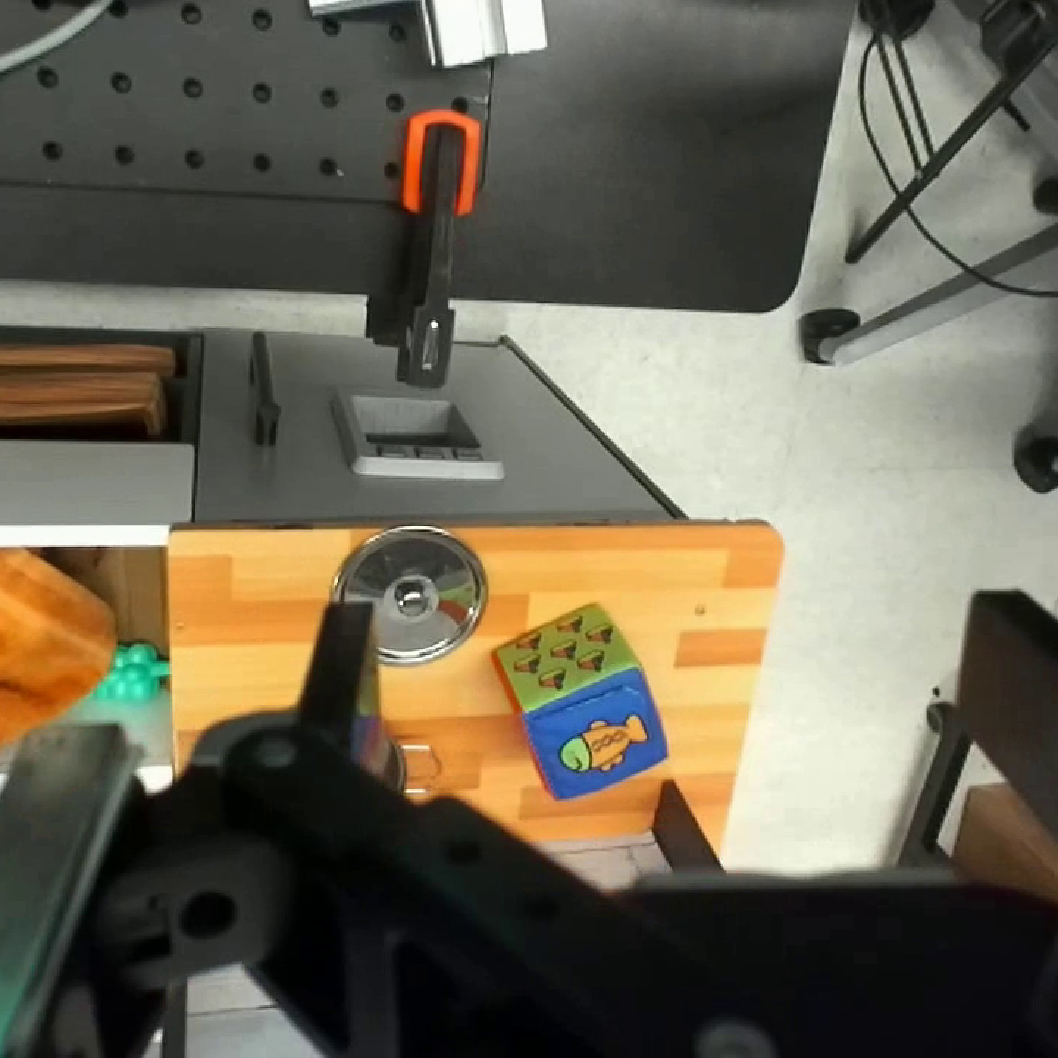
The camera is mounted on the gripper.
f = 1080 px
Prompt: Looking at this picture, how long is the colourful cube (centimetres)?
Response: About 11.0cm.

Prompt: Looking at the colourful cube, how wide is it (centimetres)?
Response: Close to 7.8cm.

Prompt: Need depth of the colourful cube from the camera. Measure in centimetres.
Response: 62.8cm from the camera.

